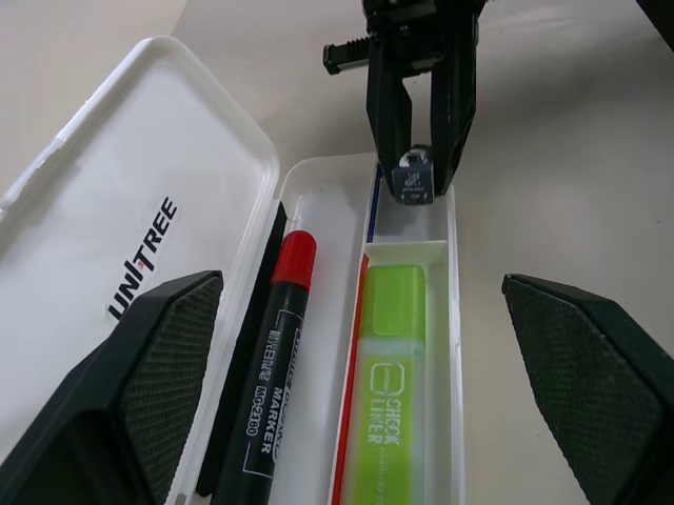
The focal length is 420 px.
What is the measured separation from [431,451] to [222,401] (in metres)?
0.076

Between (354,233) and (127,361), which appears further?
(354,233)

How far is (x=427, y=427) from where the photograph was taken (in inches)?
5.65

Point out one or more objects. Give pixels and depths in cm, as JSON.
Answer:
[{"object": "lime-green marker", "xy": [385, 400], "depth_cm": 14.6}, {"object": "red marker", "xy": [275, 347], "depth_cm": 15.8}]

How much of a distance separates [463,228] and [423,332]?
55mm

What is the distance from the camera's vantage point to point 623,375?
62 mm

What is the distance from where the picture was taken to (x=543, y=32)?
10.55 inches

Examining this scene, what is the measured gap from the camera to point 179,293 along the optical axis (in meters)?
0.078

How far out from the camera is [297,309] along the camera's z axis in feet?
0.562

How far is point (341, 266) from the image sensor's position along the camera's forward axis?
19.5 cm

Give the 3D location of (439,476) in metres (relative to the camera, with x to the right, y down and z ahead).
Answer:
(0.033, 0.072, 0.133)

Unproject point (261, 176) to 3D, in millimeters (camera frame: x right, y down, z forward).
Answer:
(-35, -36, 193)

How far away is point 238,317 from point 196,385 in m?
0.070

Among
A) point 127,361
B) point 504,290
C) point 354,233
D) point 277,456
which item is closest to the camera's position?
point 127,361

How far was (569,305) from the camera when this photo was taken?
7.5cm

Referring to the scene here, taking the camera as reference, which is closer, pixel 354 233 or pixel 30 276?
pixel 30 276

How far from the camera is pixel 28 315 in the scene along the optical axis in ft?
0.342
